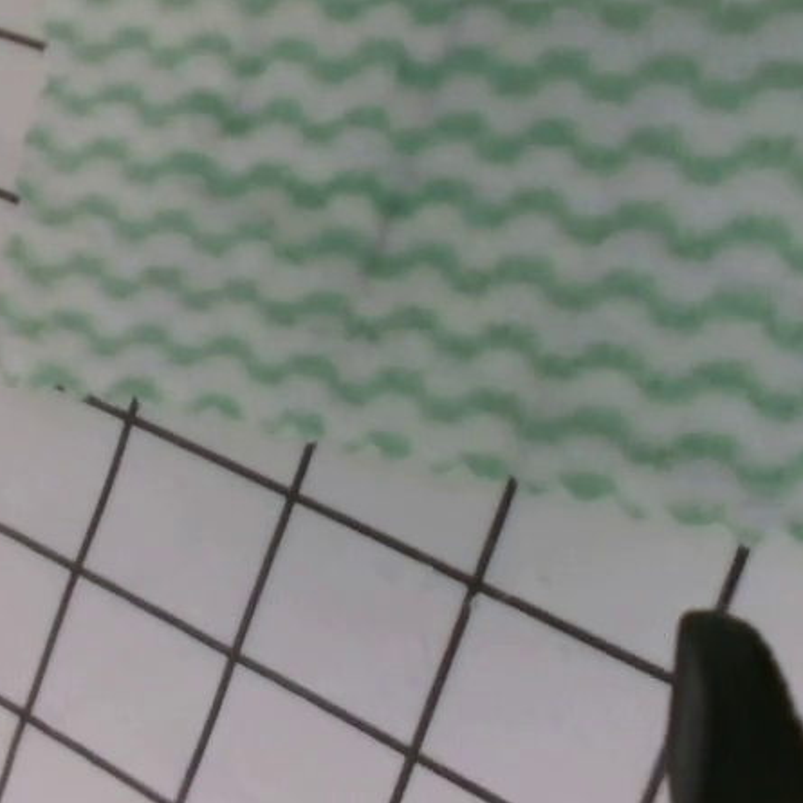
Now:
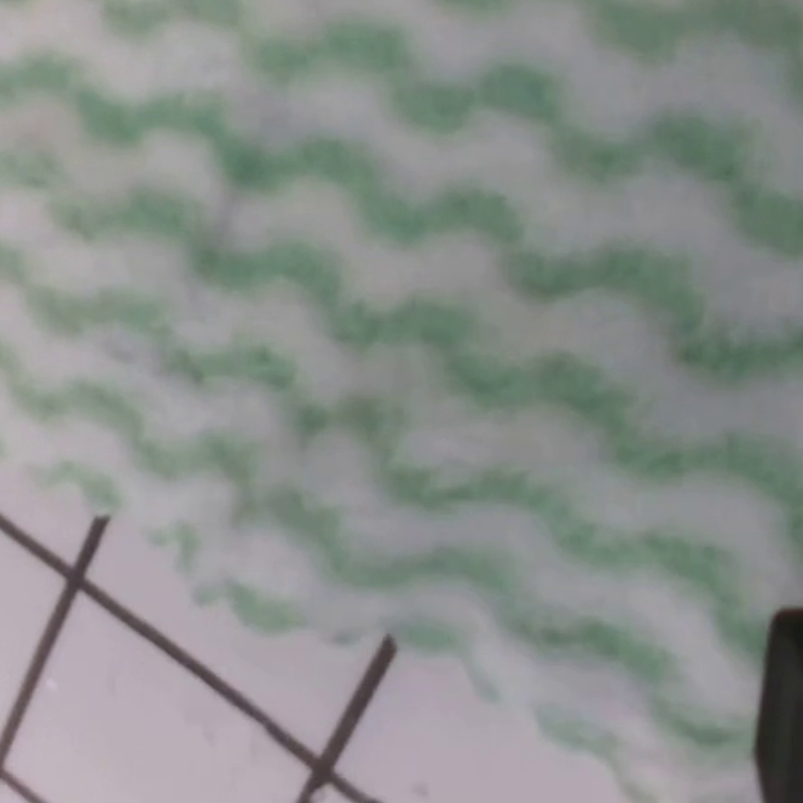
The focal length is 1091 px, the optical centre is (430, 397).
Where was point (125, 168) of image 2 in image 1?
[318, 220]
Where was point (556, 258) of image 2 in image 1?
[588, 220]
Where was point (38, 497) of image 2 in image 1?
[265, 442]
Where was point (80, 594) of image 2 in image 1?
[296, 505]
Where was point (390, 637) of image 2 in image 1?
[513, 480]
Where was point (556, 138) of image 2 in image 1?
[579, 153]
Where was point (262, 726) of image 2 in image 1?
[431, 566]
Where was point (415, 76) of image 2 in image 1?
[494, 135]
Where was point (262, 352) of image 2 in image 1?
[412, 313]
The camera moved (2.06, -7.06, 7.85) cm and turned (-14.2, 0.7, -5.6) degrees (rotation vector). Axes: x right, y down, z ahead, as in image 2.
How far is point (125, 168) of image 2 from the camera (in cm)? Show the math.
Match in image 1: (318, 220)
Lens distortion: small
Corrected for the turn = (318, 220) rotated by (14.2, -0.7, 5.6) degrees = (328, -87)
Parallax in y = -87 - 168 = -255 px
Pixels from centre = -87 - 397 = -484 px
Depth = (focal length · move down - pixels from centre · move ahead) / parallax = (1091 · (-7.06) - (-484) · 7.85) / (-255) = (-7702.46 - (-3799.4)) / (-255) = -3903.06 / (-255) = 15.3 cm
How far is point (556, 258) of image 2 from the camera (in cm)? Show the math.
Match in image 1: (588, 220)
Lens distortion: small
Corrected for the turn = (588, 220) rotated by (14.2, -0.7, 5.6) degrees = (617, -57)
Parallax in y = -57 - 258 = -315 px
Pixels from centre = -57 - 397 = -454 px
Depth = (focal length · move down - pixels from centre · move ahead) / parallax = (1091 · (-7.06) - (-454) · 7.85) / (-315) = (-7702.46 - (-3563.9)) / (-315) = -4138.56 / (-315) = 13.1 cm
